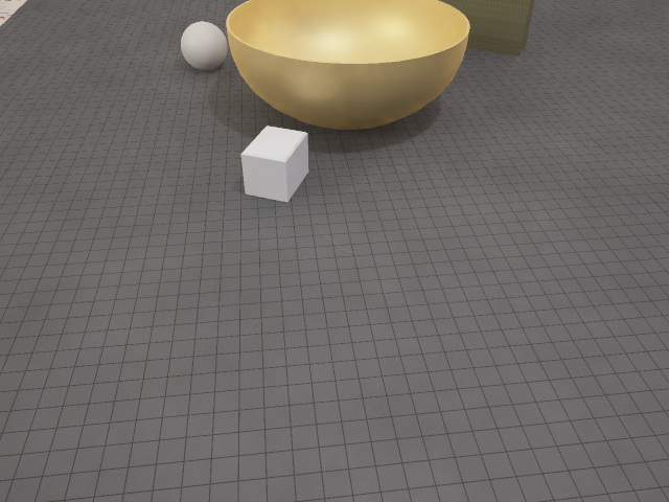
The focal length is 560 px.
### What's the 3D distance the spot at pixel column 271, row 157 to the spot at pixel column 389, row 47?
0.181 m

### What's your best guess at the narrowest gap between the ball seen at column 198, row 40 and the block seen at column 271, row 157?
0.144 m

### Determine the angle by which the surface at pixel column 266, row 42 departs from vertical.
28 degrees

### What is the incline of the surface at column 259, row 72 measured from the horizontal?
82 degrees

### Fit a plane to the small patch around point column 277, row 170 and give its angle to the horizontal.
90 degrees

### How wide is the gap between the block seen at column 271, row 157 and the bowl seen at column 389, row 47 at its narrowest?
0.017 m

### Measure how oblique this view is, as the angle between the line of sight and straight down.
51 degrees

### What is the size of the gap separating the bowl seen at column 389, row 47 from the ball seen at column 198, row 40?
0.045 m

